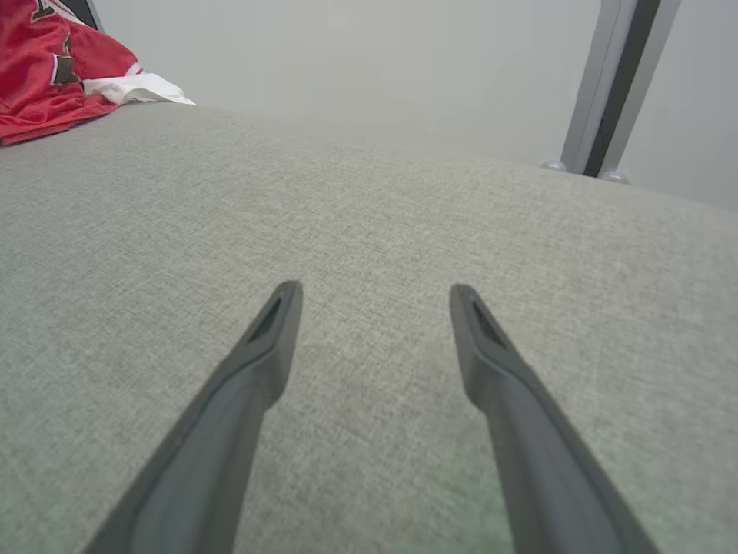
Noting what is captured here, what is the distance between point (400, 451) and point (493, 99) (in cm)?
51.5

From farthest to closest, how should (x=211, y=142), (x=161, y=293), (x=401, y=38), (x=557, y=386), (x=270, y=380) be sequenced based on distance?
(x=401, y=38)
(x=211, y=142)
(x=161, y=293)
(x=557, y=386)
(x=270, y=380)

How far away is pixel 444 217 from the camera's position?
0.629 feet

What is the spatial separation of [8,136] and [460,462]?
0.440 meters

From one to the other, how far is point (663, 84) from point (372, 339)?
486 millimetres

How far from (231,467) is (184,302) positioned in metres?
0.103

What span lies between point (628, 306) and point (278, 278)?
138 mm

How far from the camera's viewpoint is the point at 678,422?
0.103 metres

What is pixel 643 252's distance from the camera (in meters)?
0.164

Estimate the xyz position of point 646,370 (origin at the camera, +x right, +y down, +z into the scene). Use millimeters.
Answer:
(89, 30, 116)

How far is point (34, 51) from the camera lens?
1.126ft

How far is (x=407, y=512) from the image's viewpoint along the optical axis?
9.1cm

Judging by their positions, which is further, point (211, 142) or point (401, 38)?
point (401, 38)

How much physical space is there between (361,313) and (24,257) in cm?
17.2

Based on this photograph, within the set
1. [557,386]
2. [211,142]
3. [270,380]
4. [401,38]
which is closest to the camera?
[270,380]

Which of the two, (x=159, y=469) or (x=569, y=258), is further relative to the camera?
(x=569, y=258)

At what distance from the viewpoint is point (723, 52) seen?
354mm

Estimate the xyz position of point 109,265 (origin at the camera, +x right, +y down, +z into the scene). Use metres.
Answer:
(-0.118, -0.005, 0.172)

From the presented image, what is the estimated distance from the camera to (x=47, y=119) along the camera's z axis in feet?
1.110

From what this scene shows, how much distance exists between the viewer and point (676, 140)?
421 mm

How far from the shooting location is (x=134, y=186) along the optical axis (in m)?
0.234

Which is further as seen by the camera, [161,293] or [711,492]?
[161,293]

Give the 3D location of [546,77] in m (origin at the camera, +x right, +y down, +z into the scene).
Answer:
(0.220, -0.247, 0.451)
